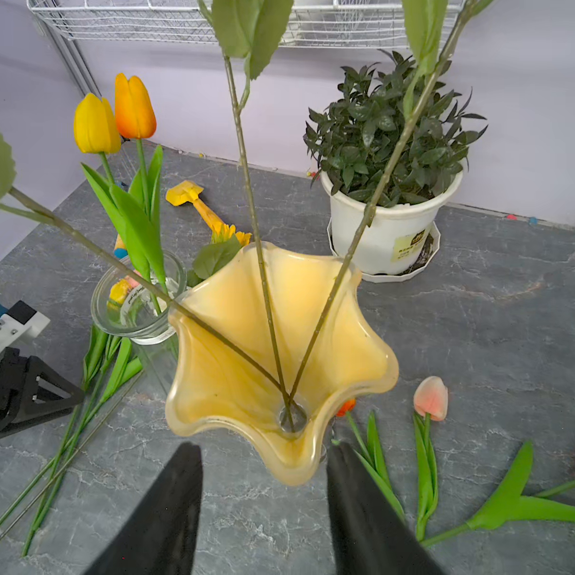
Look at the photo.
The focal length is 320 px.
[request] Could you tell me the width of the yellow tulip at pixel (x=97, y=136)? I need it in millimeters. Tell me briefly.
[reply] The physical width of the yellow tulip at pixel (x=97, y=136) comes out to 34 mm.
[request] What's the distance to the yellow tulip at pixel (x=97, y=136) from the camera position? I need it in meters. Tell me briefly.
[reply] The camera sees the yellow tulip at pixel (x=97, y=136) at a depth of 0.27 m.
